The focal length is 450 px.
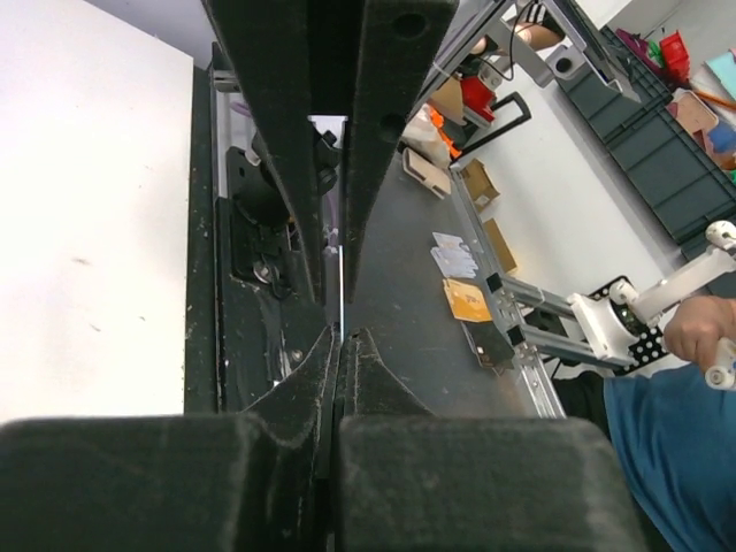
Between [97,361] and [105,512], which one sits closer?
[105,512]

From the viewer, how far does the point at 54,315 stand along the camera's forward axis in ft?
1.086

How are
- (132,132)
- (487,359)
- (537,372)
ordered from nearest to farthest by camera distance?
(132,132) → (487,359) → (537,372)

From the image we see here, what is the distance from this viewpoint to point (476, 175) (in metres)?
2.666

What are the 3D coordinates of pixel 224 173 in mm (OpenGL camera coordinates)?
(-174, 129, -535)

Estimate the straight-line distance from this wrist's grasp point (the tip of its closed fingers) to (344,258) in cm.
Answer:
3.2

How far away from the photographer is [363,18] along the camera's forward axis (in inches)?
3.89

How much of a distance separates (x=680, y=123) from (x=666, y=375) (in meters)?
1.648

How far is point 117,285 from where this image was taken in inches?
14.79

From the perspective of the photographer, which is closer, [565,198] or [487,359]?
[487,359]

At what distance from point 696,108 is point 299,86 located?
2465mm

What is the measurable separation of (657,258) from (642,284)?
13.6 cm

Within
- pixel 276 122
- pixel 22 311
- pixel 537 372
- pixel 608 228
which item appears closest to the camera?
pixel 276 122

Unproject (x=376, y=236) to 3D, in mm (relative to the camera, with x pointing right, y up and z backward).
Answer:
(8, 67, -673)

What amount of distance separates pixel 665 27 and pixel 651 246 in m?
1.087

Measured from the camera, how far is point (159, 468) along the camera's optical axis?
31mm

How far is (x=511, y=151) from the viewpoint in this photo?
2.630 meters

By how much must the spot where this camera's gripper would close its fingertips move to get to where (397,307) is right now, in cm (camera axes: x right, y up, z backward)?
(4.2, -1.6, -46.0)

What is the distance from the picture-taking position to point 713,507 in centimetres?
76.9

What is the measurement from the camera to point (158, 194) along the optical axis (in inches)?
17.95

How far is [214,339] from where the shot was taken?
16.14 inches

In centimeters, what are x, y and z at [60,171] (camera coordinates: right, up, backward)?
(-27.8, 9.8, -39.9)

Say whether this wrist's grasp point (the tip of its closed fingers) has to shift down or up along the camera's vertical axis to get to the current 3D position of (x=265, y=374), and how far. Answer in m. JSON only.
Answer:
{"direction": "down", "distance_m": 0.068}

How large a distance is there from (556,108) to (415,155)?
1.967 meters

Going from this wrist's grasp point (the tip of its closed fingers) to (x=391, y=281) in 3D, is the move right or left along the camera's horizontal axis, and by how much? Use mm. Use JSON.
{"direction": "right", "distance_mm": 35}

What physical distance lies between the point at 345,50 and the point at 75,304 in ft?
1.093
